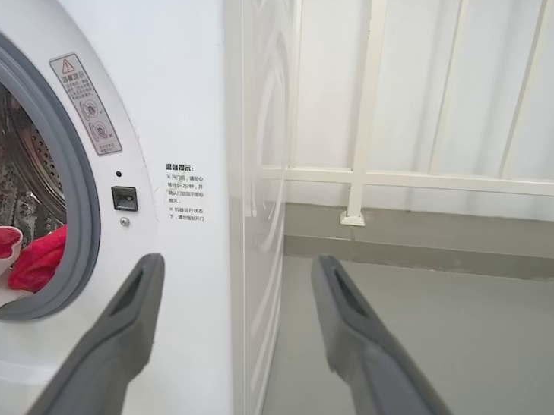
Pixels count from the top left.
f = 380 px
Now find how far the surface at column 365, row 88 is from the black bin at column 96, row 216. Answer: black bin not visible
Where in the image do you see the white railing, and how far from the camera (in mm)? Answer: column 371, row 83, 1085 millimeters
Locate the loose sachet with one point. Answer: not in frame
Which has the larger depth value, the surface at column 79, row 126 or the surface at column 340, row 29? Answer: the surface at column 340, row 29
